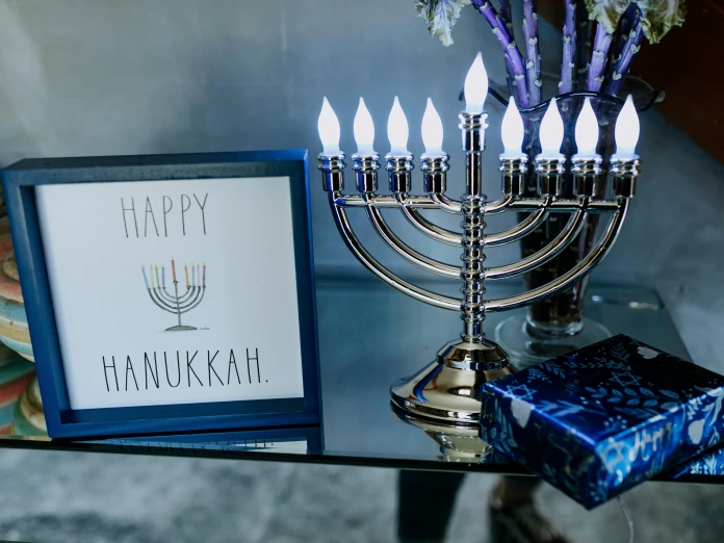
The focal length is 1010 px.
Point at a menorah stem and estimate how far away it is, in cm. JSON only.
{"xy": [473, 228], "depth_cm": 81.5}
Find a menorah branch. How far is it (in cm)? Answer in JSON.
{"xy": [571, 273], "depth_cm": 83.8}
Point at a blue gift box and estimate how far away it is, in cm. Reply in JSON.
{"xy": [608, 416], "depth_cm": 71.2}
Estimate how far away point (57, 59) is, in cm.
103.7
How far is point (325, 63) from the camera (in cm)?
102.2
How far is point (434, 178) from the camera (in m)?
0.803
